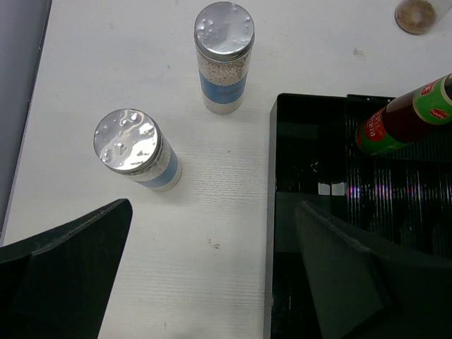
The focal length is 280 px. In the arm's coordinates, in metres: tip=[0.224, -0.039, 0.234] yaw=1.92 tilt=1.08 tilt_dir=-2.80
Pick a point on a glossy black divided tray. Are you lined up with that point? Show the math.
Glossy black divided tray: pixel (394, 195)
Where the gripper would land if it went straight down: (216, 218)
Gap right in the image ≈ 0.242 m
Gap up in the image ≈ 0.030 m
Image right, in the arm's axes = (cos(yaw), sin(yaw)) = (cos(1.92), sin(1.92)) = (-0.342, 0.940)
Image up, in the arm's axes = (-sin(yaw), cos(yaw)) = (-0.940, -0.342)
Move = gap right · image right + gap up · image up = 0.242 · (-0.342, 0.940) + 0.030 · (-0.940, -0.342) = (-0.111, 0.217) m
Target = tip + move = (0.224, -0.039) + (-0.111, 0.217) = (0.113, 0.178) m
Distance to move = √((-0.111)² + 0.217²) = 0.244 m
Lined up (within 0.02 m)? 0.244 ≥ 0.02, so no
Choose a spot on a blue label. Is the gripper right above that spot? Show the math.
Blue label: pixel (220, 94)
Where the gripper would land if it went straight down: (216, 218)
Gap right in the image ≈ 0.005 m
Gap up in the image ≈ 0.145 m
Image right, in the arm's axes = (cos(yaw), sin(yaw)) = (cos(1.92), sin(1.92)) = (-0.342, 0.940)
Image up, in the arm's axes = (-sin(yaw), cos(yaw)) = (-0.940, -0.342)
Move = gap right · image right + gap up · image up = 0.005 · (-0.342, 0.940) + 0.145 · (-0.940, -0.342) = (-0.138, -0.045) m
Target = tip + move = (0.224, -0.039) + (-0.138, -0.045) = (0.086, -0.084) m
Distance to move = √((-0.138)² + (-0.045)²) = 0.145 m
Lined up (within 0.02 m)? 0.145 ≥ 0.02, so no
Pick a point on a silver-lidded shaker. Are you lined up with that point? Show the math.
Silver-lidded shaker: pixel (131, 145)
Where the gripper would land if it went straight down: (216, 218)
Gap right in the image ≈ -0.072 m
Gap up in the image ≈ 0.056 m
Image right, in the arm's axes = (cos(yaw), sin(yaw)) = (cos(1.92), sin(1.92)) = (-0.342, 0.940)
Image up, in the arm's axes = (-sin(yaw), cos(yaw)) = (-0.940, -0.342)
Move = gap right · image right + gap up · image up = -0.072 · (-0.342, 0.940) + 0.056 · (-0.940, -0.342) = (-0.028, -0.087) m
Target = tip + move = (0.224, -0.039) + (-0.028, -0.087) = (0.196, -0.126) m
Distance to move = √((-0.028)² + (-0.087)²) = 0.091 m
Lined up (within 0.02 m)? 0.091 ≥ 0.02, so no
